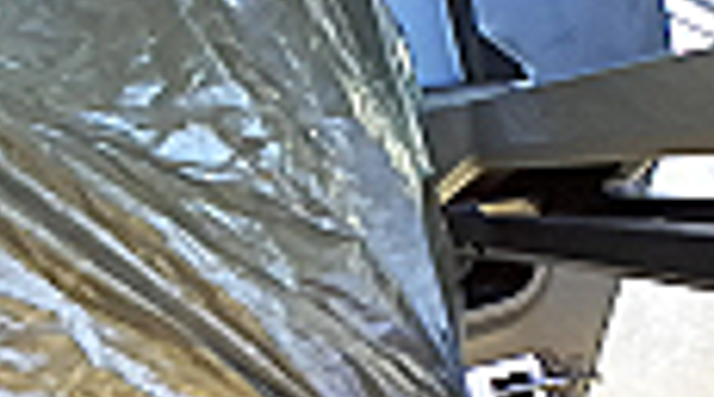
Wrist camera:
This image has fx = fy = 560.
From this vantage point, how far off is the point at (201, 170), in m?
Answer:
approximately 0.131 m
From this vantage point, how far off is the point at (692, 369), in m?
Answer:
approximately 1.093 m
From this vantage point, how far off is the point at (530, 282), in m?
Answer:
approximately 0.482 m
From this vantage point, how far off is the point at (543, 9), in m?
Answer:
approximately 0.556 m
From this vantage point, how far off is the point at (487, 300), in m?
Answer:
approximately 0.483 m
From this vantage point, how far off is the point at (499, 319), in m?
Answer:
approximately 0.482 m
